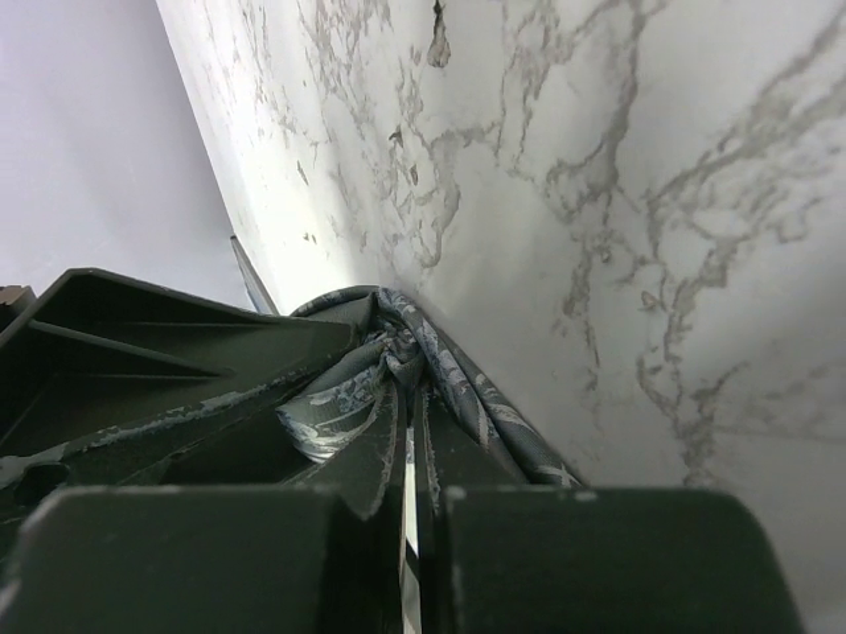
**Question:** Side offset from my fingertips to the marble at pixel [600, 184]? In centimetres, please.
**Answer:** 2.5 centimetres to the right

